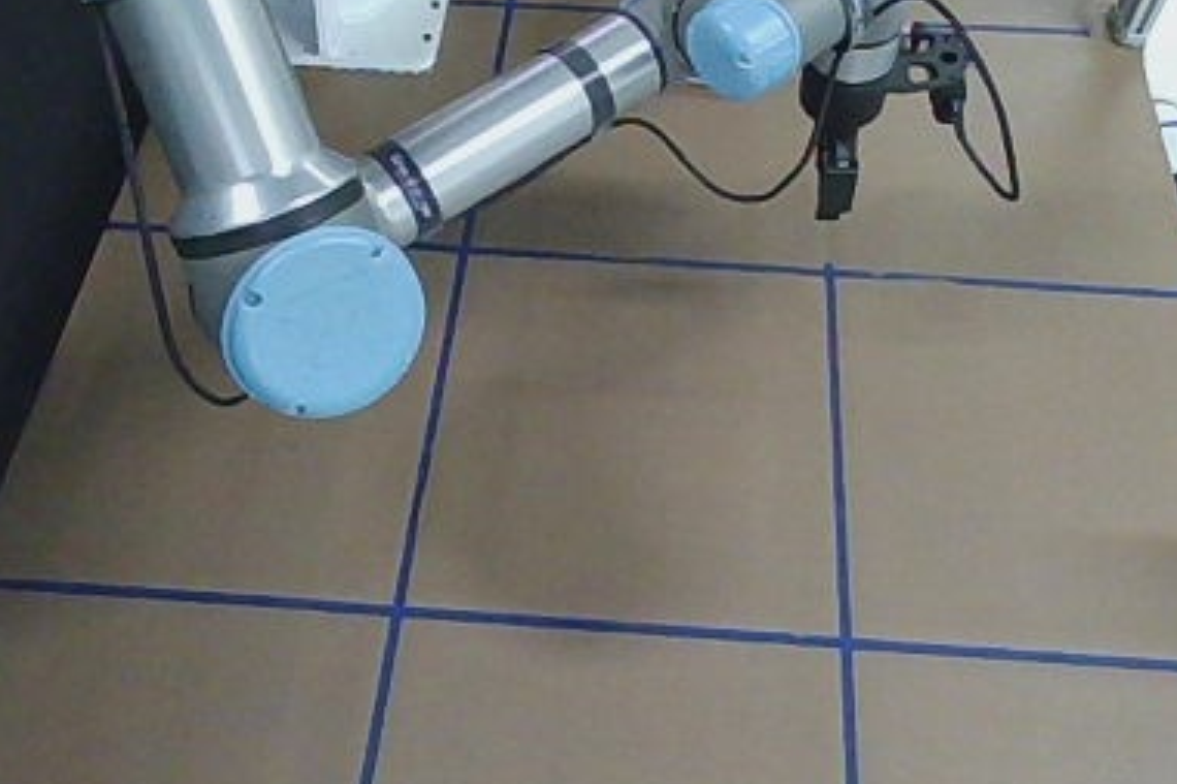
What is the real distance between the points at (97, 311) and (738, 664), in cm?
75.0
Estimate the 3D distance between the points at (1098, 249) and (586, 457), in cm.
61.4
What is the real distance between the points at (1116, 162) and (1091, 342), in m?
0.26
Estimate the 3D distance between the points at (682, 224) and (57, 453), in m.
0.68
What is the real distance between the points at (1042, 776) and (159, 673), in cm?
75.1
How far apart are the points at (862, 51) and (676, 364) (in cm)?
39.9
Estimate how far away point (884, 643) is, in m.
1.01
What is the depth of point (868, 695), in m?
0.98
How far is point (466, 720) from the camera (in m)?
0.97
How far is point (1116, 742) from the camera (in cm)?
95.8
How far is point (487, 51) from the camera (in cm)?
143.7
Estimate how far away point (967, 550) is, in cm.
105.5
